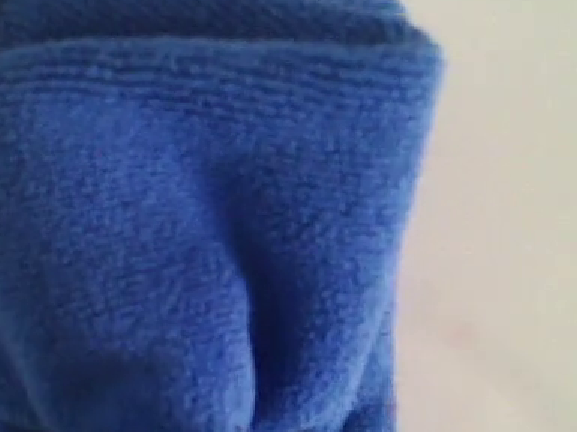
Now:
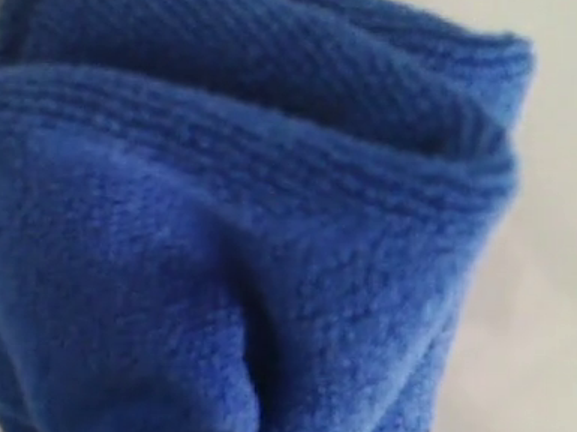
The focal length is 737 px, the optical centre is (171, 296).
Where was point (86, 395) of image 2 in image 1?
moved
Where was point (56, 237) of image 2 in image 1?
moved
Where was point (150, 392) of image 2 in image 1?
moved
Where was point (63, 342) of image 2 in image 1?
moved
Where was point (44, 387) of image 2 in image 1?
moved
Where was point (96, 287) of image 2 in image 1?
moved
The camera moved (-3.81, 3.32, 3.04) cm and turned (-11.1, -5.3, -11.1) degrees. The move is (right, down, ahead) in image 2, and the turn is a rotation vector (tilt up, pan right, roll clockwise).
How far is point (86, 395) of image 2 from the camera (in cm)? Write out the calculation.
Same point in image 1: it moved, so can't triangulate
Depth ≈ 9.7 cm
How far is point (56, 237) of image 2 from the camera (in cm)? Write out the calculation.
Same point in image 1: it moved, so can't triangulate
Depth ≈ 9.5 cm
